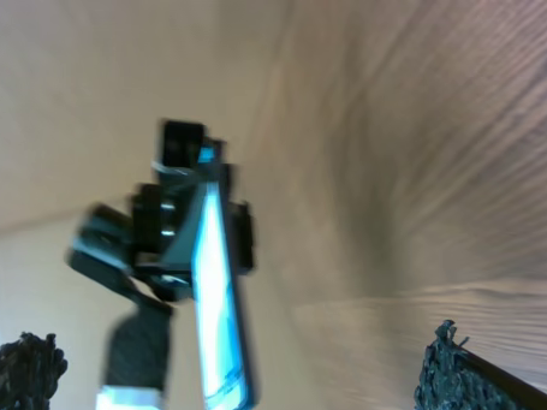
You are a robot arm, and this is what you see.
move to the phone at x=226, y=373 in tool frame (mm): left 9, down 84 and forward 74
